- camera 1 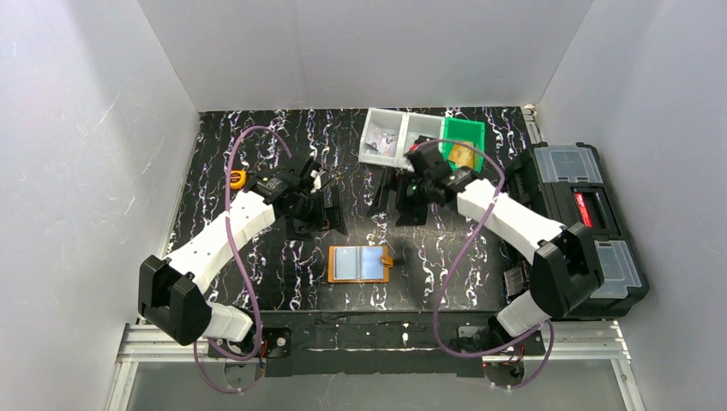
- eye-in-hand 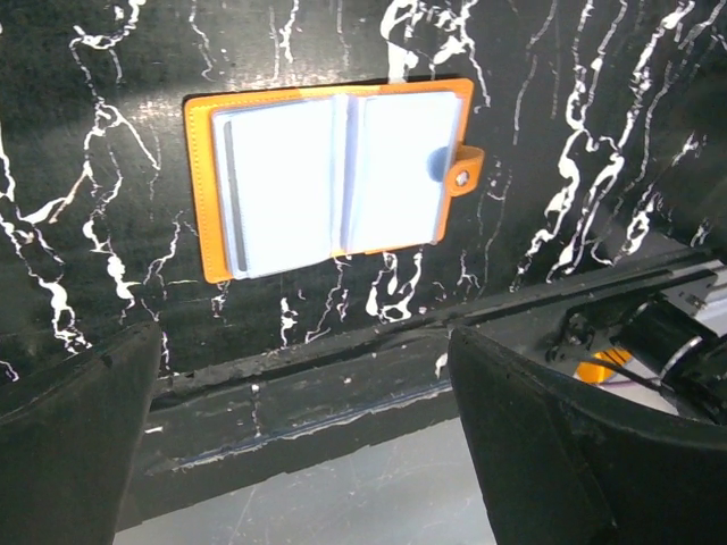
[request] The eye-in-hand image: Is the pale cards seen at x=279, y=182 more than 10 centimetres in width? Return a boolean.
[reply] false
